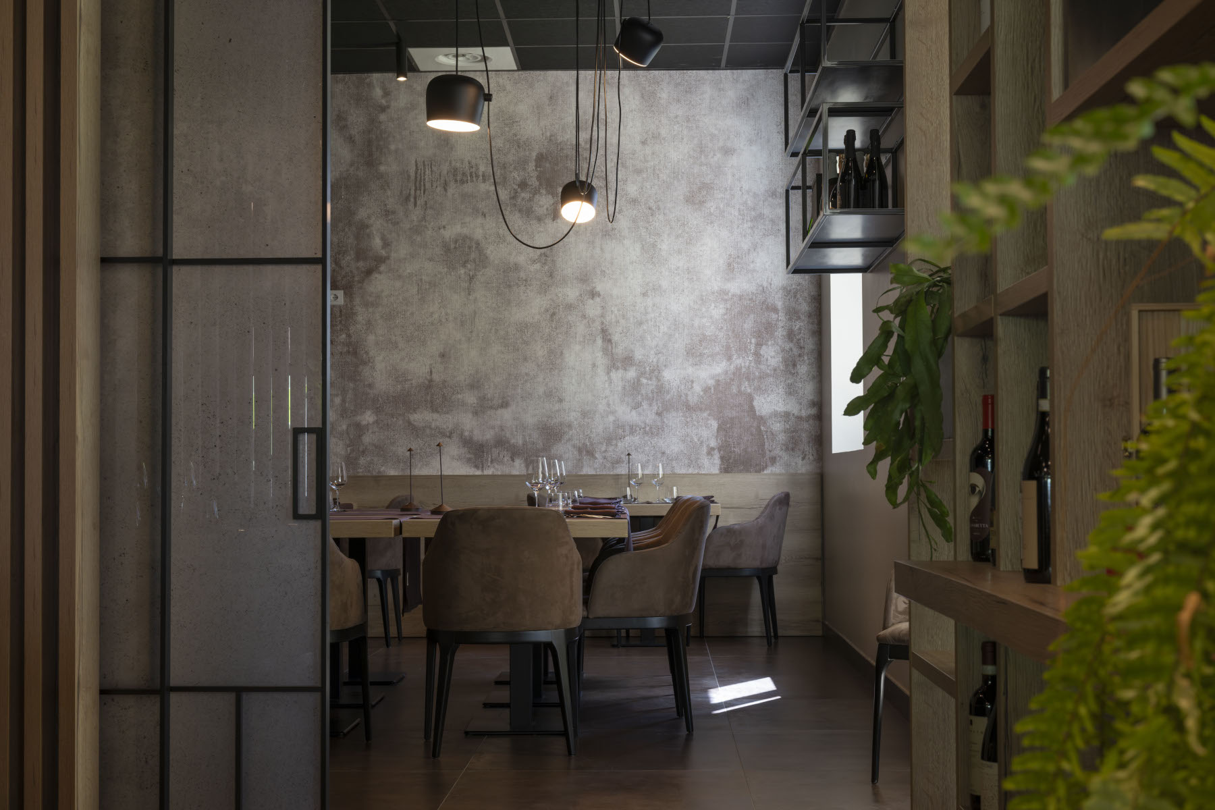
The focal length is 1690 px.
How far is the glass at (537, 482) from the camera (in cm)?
650.3
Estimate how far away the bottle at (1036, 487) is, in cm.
243.1
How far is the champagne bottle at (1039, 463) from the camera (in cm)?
243.1
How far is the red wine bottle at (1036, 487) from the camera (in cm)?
243.1
